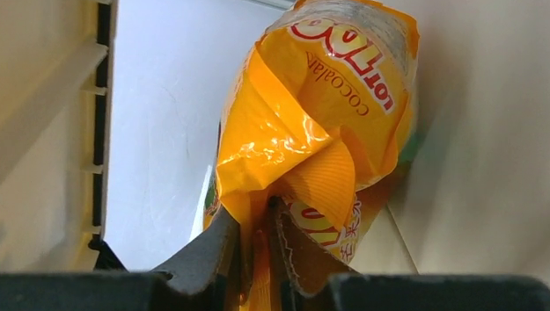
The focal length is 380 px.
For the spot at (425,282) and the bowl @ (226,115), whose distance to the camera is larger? Bowl not found.
